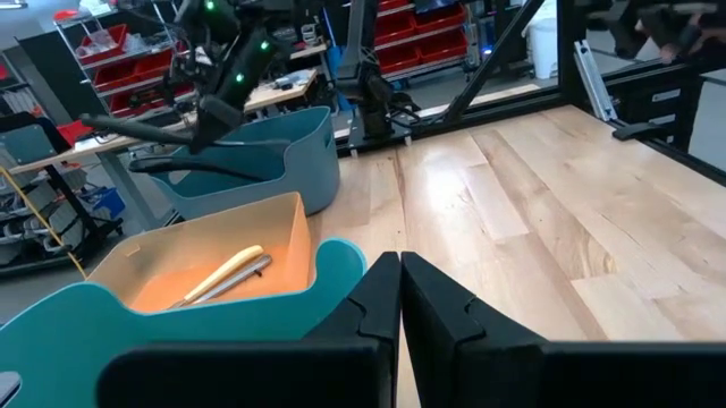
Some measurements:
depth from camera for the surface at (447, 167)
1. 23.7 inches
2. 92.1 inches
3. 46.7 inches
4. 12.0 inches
1
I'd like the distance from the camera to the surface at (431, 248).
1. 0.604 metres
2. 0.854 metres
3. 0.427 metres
3
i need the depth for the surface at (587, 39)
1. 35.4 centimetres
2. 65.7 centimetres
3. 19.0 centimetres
2
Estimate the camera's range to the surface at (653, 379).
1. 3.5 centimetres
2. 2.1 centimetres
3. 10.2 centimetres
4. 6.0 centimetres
1
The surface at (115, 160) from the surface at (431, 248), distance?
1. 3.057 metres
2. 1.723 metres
1
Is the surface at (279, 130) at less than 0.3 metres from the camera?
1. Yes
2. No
2
